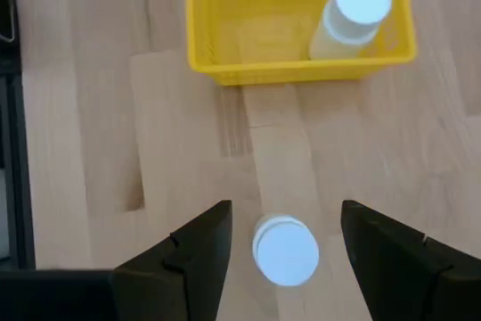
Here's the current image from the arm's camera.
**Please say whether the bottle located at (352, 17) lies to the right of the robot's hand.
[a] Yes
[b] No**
[a] Yes

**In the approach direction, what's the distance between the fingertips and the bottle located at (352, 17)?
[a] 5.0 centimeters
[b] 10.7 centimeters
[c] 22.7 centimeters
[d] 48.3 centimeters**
[b] 10.7 centimeters

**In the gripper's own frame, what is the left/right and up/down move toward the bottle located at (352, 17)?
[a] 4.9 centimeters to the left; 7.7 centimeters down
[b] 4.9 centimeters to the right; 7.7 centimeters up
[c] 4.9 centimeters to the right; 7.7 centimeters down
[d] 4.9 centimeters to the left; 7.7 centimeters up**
[b] 4.9 centimeters to the right; 7.7 centimeters up

